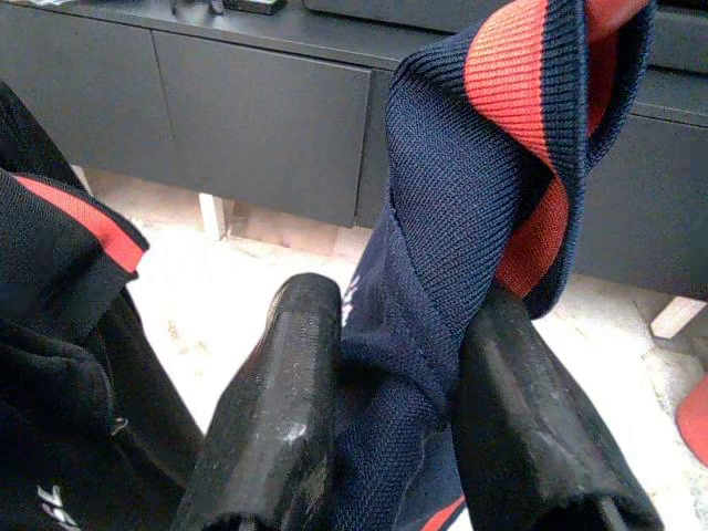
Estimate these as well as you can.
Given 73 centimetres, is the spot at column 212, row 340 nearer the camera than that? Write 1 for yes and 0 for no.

0

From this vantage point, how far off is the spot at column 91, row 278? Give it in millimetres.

199 millimetres

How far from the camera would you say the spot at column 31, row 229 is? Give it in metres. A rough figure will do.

0.17 metres

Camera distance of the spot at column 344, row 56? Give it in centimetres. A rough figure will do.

68 centimetres

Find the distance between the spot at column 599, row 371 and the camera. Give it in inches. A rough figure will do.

38 inches

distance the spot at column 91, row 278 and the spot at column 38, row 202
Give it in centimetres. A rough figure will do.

4 centimetres

